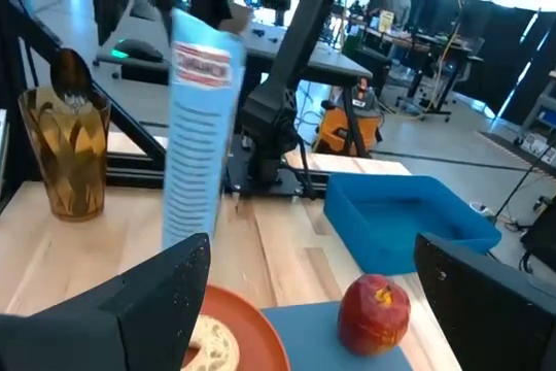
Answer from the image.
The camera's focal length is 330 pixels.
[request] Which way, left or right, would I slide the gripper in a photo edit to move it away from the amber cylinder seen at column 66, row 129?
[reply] Right.
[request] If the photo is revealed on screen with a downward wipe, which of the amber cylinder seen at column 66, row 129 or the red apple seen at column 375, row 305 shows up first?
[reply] The amber cylinder.
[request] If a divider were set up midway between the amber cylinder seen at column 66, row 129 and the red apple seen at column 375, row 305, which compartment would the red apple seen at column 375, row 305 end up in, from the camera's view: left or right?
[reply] Right.
